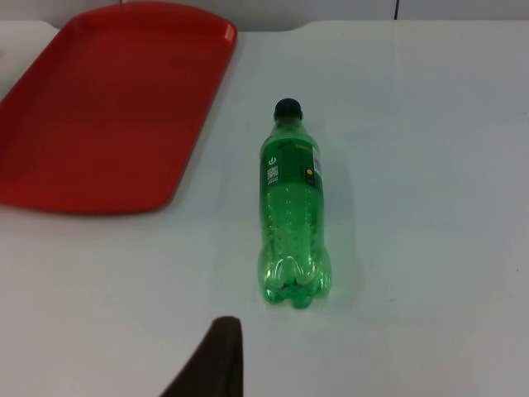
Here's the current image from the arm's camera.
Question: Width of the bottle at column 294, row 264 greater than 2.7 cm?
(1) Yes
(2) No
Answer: (1) Yes

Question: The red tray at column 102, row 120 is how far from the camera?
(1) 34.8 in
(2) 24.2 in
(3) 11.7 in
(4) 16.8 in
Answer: (2) 24.2 in

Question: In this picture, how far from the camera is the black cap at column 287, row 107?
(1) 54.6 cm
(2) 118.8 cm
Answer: (1) 54.6 cm

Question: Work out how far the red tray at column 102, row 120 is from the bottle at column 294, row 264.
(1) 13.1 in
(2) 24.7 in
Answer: (1) 13.1 in

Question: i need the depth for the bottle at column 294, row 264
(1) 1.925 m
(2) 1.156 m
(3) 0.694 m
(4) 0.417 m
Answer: (4) 0.417 m

